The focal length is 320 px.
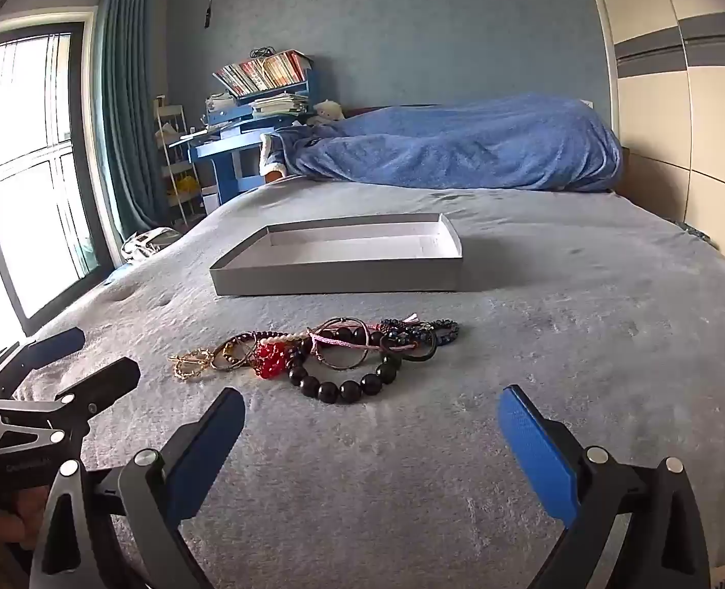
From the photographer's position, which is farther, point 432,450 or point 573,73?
point 573,73

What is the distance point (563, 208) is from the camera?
64.7 cm

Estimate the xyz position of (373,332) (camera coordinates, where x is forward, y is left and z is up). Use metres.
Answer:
(0.269, -0.009, -0.032)

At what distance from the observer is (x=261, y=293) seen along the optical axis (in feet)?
1.148

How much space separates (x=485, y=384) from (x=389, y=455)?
0.275 ft

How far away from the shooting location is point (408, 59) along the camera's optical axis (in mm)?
1490

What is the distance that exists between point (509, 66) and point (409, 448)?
2067mm

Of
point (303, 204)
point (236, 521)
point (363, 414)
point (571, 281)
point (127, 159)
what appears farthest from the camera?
point (127, 159)

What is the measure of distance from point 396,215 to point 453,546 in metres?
0.443

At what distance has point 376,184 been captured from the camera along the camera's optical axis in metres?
1.084

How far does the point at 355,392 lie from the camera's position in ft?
0.647

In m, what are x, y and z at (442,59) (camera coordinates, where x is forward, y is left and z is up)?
(1.444, -0.467, 1.404)

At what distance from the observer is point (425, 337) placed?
0.244 meters

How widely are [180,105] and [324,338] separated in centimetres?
256.1

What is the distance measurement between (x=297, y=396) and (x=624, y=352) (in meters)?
0.267

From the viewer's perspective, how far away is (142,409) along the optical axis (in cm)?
19.2

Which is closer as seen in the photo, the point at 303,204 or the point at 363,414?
the point at 363,414

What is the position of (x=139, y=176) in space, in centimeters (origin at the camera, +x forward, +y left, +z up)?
(162.7, 150.8, 80.5)

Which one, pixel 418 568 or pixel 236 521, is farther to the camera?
pixel 236 521

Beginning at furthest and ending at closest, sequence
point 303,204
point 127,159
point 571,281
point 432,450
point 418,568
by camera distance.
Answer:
point 127,159, point 303,204, point 571,281, point 432,450, point 418,568

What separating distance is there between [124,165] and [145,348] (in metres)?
1.934

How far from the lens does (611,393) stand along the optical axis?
161 millimetres

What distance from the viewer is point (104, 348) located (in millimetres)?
274
